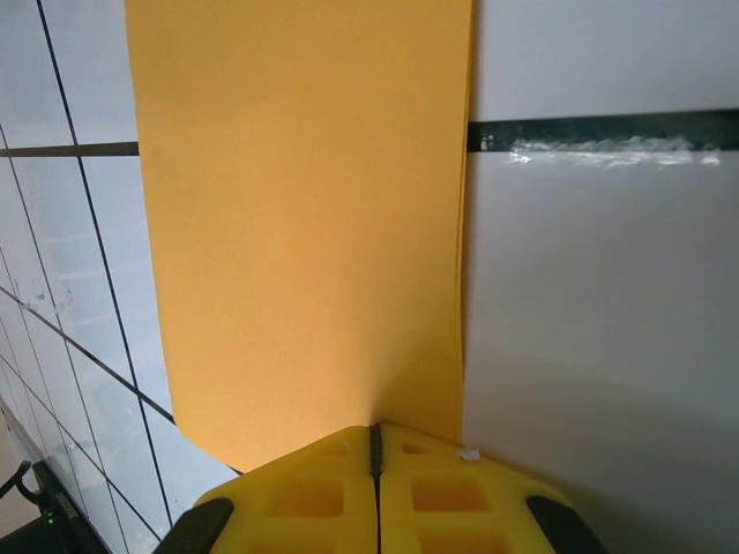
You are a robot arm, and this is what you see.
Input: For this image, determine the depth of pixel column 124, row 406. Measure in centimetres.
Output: I'd estimate 21.6cm.
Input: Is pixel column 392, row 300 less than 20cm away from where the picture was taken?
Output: yes
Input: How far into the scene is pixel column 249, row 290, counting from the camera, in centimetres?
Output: The camera is 10.7cm from pixel column 249, row 290.
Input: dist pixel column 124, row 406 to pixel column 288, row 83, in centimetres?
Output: Close to 19.3cm.
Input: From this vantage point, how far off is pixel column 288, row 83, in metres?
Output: Maybe 0.083m.
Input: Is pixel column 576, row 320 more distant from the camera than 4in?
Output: no
